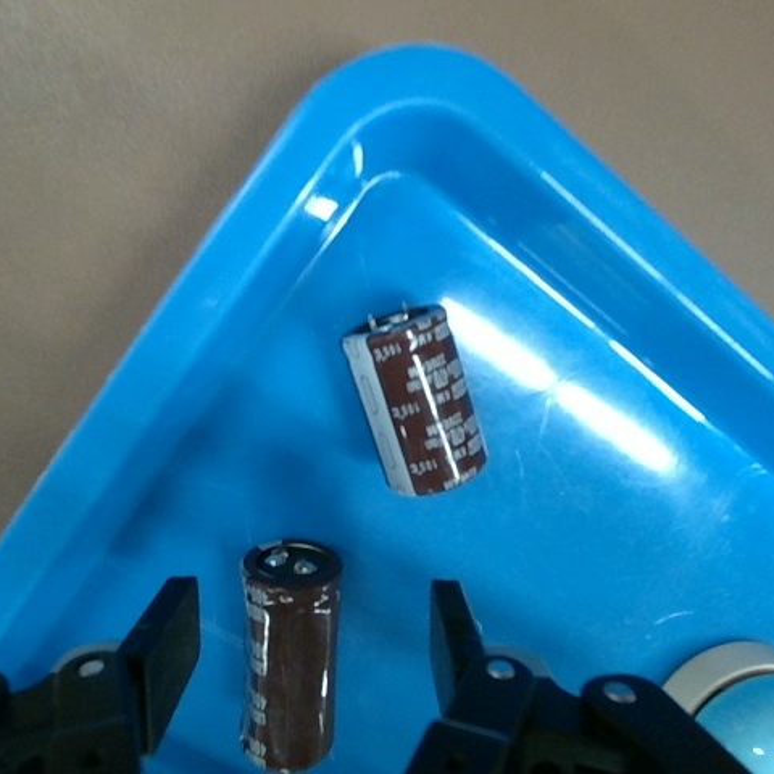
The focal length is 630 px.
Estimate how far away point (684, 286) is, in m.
0.16
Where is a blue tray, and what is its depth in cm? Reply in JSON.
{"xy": [660, 511], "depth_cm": 20.5}
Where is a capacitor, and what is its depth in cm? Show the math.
Location: (291, 576)
Edges: (246, 654), (335, 655)
Apparent span = √((335 − 246)² + (655 − 654)²) = 89 px
True span ≈ 2.4 cm
Depth = focal length × true span / apparent span = 630 × 2.4 / 89 = 17.0 cm
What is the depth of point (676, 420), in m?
0.20
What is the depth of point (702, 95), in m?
0.18
